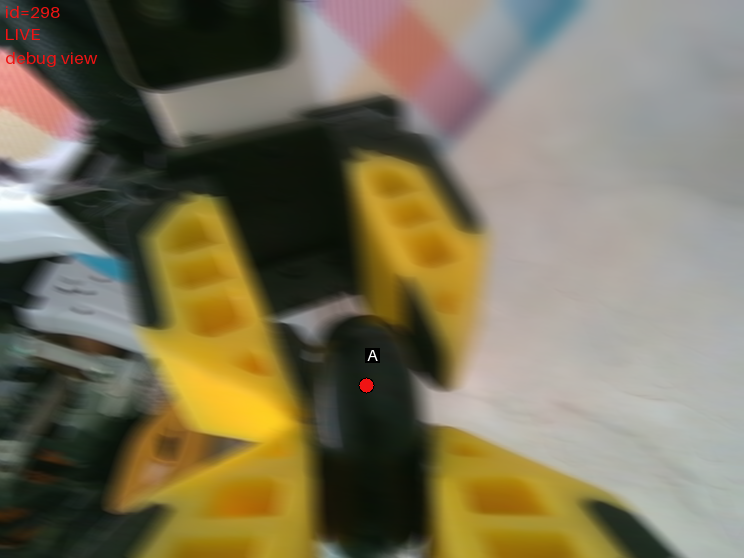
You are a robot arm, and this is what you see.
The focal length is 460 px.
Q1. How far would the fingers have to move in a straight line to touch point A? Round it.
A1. 1 inch

